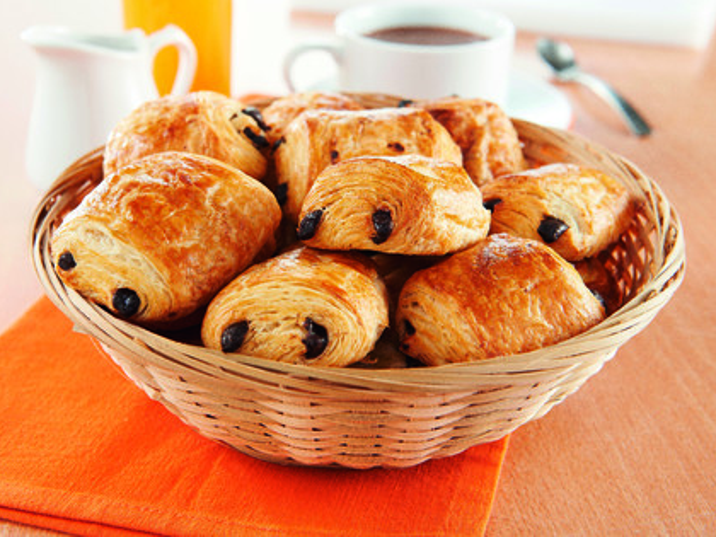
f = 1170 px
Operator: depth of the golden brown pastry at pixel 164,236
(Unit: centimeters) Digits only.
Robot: 42.3
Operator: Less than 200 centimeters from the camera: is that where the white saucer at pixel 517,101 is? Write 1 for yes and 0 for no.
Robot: 1
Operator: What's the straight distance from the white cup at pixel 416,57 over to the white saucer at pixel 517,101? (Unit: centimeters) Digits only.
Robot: 9.9
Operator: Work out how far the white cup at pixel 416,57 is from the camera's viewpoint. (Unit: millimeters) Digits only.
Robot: 636
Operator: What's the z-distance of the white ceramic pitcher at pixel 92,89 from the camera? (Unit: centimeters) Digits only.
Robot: 60.7
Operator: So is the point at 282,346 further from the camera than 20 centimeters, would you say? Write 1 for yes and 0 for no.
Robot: 1
